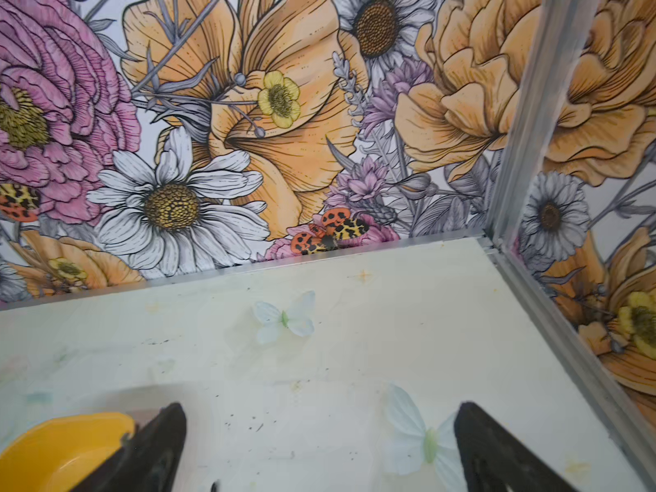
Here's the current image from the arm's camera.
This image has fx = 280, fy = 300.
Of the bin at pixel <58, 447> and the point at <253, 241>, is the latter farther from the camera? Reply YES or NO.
YES
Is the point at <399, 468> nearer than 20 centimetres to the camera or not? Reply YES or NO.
NO
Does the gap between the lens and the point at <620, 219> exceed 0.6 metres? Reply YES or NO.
NO
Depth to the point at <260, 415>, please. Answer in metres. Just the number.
0.325
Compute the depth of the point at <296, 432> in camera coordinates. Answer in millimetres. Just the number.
307
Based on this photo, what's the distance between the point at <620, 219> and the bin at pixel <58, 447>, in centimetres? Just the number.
67.9
